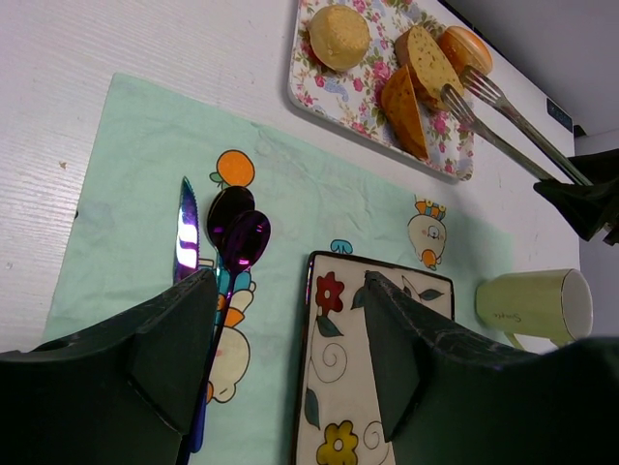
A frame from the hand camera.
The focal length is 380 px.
Is the spot at pixel column 249, row 353 further away from the camera than the spot at pixel column 401, row 202? (yes/no)
Answer: no
Camera distance of the spot at pixel column 124, row 386?
Answer: 2.9 in
What's the range from the camera to the spot at pixel column 423, row 16?
Answer: 19.6 in
Give me the depth of the spot at pixel column 271, row 379.
Answer: 12.9 in
Where along the depth axis is the spot at pixel column 124, row 182, counting from the camera?
Answer: 11.1 in
Estimate how far from the lens the spot at pixel column 614, row 171 is.
Answer: 14.6 in
